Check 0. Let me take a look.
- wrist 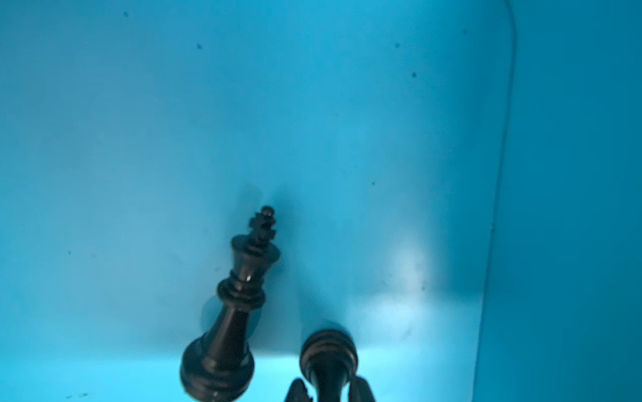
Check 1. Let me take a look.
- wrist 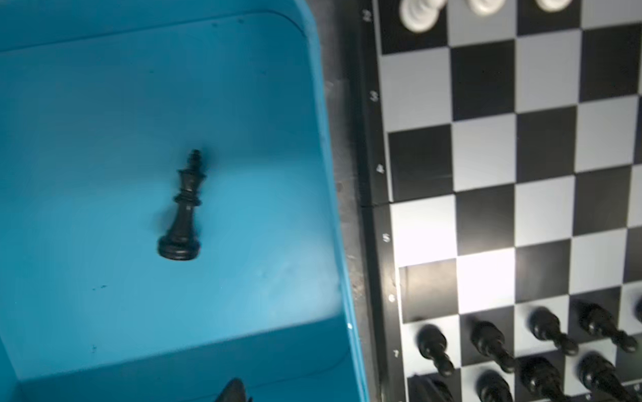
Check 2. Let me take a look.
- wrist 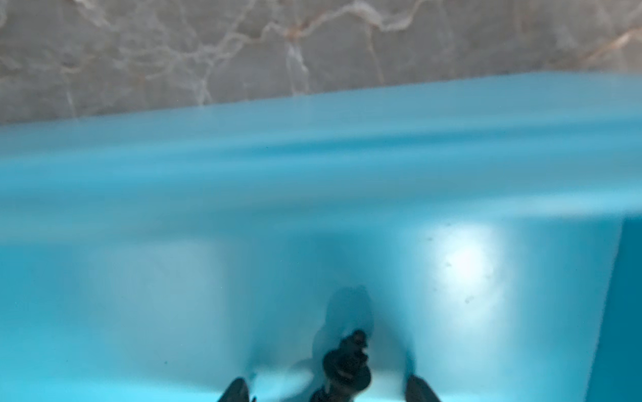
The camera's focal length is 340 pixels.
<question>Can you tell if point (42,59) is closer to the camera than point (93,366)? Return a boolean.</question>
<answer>True</answer>
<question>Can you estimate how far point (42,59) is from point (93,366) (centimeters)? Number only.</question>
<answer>7.7</answer>
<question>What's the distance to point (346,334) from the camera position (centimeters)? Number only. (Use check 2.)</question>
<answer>9.1</answer>
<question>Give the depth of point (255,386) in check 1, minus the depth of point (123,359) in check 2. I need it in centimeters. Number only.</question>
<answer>10.1</answer>
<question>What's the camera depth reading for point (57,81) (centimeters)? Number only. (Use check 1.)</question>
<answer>15.9</answer>
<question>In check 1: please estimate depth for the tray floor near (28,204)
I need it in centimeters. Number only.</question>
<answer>17.1</answer>
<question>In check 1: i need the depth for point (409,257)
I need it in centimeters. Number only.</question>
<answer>17.5</answer>
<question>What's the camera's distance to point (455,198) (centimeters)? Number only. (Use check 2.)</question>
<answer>7.7</answer>
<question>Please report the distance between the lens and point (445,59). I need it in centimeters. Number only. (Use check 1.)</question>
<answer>15.3</answer>
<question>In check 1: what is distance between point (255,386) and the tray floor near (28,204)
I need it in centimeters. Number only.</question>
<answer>14.7</answer>
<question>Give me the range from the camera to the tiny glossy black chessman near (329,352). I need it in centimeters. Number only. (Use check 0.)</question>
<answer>9.8</answer>
